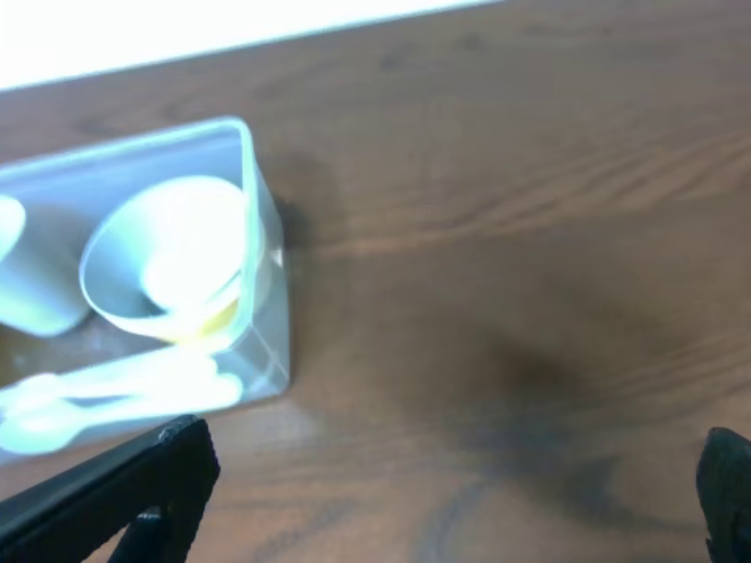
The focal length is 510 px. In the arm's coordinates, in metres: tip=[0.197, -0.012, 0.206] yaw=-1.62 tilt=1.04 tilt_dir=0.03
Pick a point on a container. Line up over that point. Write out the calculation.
Container: at (72, 185)
Going straight down, the gripper lands: below the image
Error right in the image ~ -0.287 m
Error up in the image ~ 0.229 m
Image right, in the arm's axes = (cos(yaw), sin(yaw)) = (cos(-1.62), sin(-1.62)) = (-0.049, -0.999)
Image up, in the arm's axes = (-sin(yaw), cos(yaw)) = (0.999, -0.049)
Move = error right * image right + error up * image up = -0.287 * (-0.049, -0.999) + 0.229 * (0.999, -0.049) = (0.243, 0.275) m
Target = tip + move = (0.197, -0.012) + (0.243, 0.275) = (0.440, 0.263) m
Distance to move = sqrt(0.243**2 + 0.275**2) = 0.367 m
Already lined up (within 0.02 m)? 0.367 >= 0.02, so no
